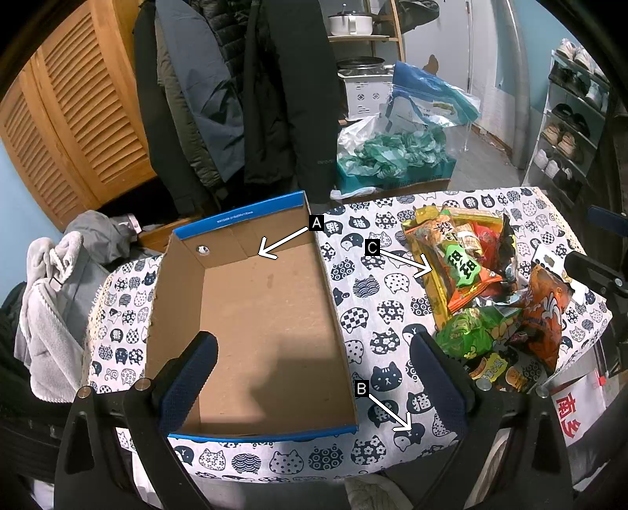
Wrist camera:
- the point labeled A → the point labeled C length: 11.0 inches.
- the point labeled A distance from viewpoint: 16.2 inches.
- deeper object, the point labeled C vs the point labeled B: The point labeled C.
